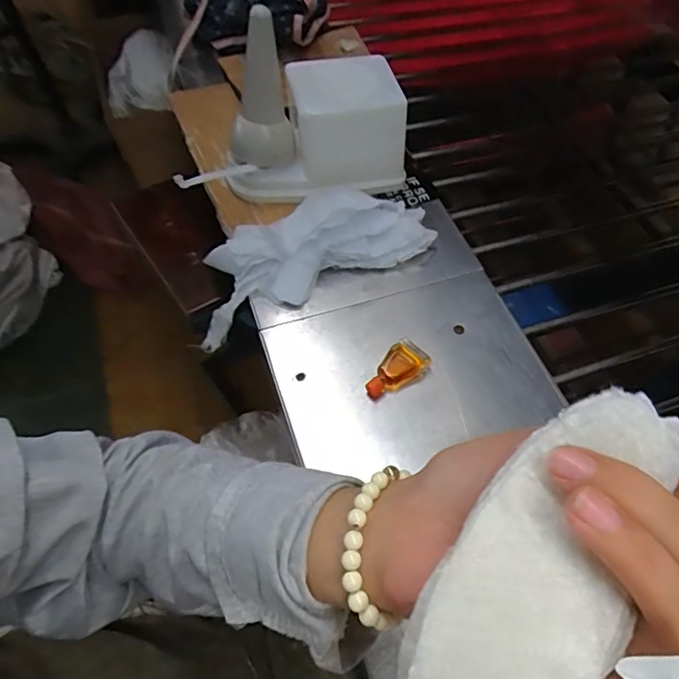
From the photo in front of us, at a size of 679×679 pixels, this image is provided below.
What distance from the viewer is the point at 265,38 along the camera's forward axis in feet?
1.760

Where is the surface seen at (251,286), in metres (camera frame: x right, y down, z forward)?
(-0.084, -0.051, 0.539)

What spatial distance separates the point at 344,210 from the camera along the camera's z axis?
21.00 inches

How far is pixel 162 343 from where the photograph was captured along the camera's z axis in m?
1.418

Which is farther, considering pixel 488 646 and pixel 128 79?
pixel 128 79

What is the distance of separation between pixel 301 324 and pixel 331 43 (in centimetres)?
47.7

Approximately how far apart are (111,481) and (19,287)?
47.13 inches

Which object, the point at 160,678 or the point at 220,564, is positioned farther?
the point at 160,678

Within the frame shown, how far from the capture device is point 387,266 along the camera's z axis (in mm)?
548

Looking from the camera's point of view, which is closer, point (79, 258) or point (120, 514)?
point (120, 514)

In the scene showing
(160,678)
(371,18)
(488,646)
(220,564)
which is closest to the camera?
(488,646)

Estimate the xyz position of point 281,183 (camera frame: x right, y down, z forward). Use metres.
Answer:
(-0.060, -0.166, 0.589)

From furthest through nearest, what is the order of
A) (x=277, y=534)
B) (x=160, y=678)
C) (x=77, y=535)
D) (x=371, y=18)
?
(x=371, y=18) > (x=160, y=678) > (x=77, y=535) > (x=277, y=534)

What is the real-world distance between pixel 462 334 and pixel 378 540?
1.064ft

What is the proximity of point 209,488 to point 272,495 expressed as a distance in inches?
1.62

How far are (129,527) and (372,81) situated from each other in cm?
46.6

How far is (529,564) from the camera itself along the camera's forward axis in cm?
14.9

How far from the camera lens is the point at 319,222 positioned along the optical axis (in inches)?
20.75

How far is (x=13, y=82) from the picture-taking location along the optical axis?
6.265ft

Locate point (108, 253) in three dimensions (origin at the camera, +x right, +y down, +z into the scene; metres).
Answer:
(-0.637, -0.233, 1.569)

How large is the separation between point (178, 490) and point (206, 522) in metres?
0.028

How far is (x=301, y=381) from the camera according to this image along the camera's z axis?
480 mm

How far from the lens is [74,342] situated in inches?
59.70
